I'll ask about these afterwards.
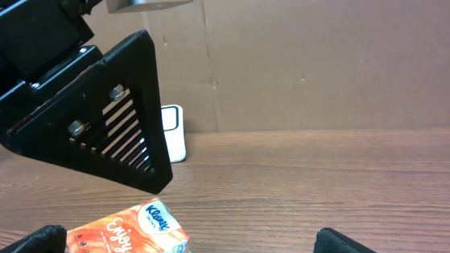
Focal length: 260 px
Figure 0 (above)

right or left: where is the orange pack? left
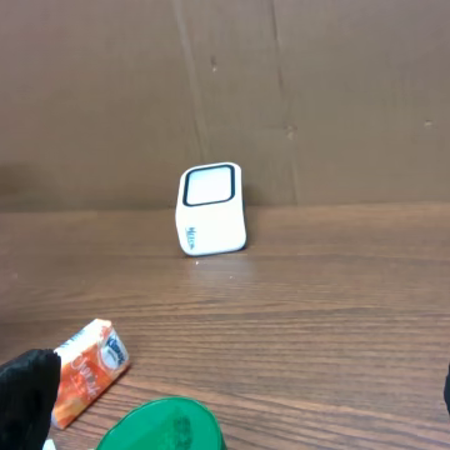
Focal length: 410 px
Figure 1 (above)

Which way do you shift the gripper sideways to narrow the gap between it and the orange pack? left
